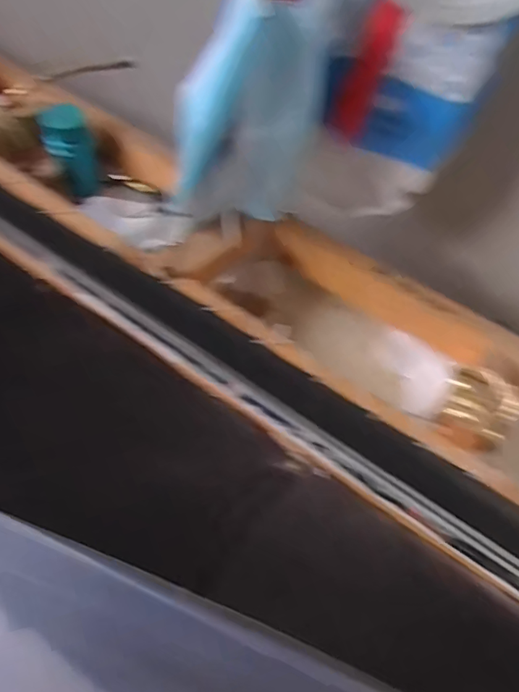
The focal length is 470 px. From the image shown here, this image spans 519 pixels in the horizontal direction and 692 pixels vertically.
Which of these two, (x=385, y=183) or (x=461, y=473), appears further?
(x=385, y=183)

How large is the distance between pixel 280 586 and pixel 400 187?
0.355 meters

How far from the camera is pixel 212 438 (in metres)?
0.428

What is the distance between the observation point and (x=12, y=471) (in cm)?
46.9

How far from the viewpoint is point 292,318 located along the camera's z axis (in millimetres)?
498

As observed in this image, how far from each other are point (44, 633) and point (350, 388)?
28.4 centimetres

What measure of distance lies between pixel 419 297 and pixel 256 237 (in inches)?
6.43

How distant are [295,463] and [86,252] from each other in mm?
265

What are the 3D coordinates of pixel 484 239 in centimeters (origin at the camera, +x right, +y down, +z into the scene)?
(24.0, -11.4, 50.3)

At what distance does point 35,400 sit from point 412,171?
421 millimetres

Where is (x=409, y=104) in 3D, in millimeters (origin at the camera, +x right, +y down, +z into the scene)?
(121, -193, 377)

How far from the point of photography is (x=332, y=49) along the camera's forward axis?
13.45 inches

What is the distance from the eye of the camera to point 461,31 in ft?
1.066

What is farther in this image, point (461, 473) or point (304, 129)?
point (304, 129)

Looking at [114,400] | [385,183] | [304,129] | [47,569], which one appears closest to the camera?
[47,569]

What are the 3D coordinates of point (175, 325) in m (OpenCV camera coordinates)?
(-0.075, -0.018, 0.417)

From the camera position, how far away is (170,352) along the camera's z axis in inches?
17.32

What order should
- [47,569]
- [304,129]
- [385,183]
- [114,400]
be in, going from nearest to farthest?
[47,569], [304,129], [385,183], [114,400]

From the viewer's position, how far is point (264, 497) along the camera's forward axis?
39.5 cm

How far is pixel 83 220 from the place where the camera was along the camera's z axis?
41.5 centimetres

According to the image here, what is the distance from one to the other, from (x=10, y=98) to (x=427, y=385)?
52.5 centimetres

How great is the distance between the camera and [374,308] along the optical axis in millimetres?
502
